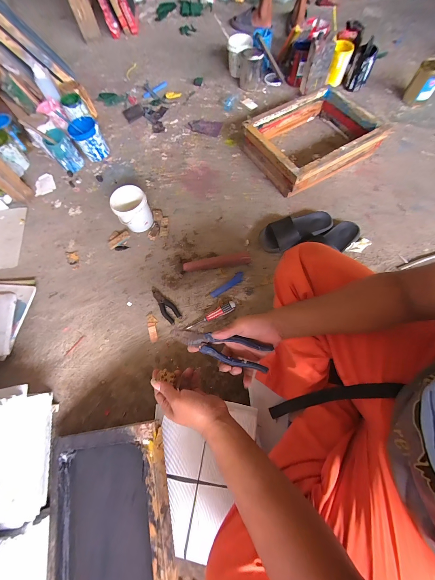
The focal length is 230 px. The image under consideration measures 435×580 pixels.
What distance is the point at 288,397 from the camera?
541 millimetres

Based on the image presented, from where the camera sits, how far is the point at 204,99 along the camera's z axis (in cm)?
107.7

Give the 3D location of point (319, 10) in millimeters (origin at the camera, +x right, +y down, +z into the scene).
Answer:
(535, -1468, 1188)

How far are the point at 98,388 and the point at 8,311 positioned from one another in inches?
15.26

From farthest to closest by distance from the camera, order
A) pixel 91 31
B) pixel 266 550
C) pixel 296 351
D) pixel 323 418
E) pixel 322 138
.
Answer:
pixel 91 31, pixel 322 138, pixel 296 351, pixel 323 418, pixel 266 550

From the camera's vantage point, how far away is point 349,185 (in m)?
0.865

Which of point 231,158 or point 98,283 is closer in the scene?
point 98,283

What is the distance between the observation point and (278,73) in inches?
40.83

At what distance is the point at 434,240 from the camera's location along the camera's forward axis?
2.472ft

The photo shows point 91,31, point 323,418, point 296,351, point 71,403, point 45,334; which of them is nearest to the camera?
point 323,418

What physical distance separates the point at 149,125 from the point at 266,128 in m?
0.527

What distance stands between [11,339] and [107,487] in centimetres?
51.2

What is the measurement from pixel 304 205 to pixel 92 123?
900 mm

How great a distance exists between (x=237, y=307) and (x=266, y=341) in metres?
0.306

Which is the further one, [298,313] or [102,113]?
[102,113]

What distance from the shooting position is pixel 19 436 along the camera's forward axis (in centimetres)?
53.8

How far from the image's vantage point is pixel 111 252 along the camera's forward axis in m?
0.836

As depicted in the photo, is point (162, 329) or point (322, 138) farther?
point (322, 138)

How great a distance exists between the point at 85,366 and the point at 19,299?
32.7 cm

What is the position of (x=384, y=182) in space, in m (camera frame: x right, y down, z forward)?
(0.629, -0.405, 0.851)

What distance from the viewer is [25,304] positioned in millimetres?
755

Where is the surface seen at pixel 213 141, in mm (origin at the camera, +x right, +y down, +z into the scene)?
(-16, -653, 993)

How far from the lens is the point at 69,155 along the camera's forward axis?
902 mm
